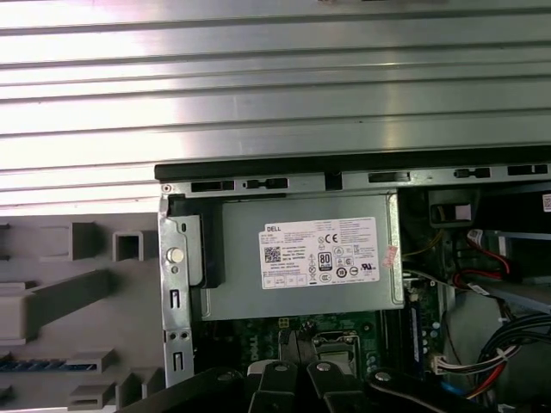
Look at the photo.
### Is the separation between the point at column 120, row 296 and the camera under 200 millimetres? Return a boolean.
False

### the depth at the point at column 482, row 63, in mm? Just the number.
389

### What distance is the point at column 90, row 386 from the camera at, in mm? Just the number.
358

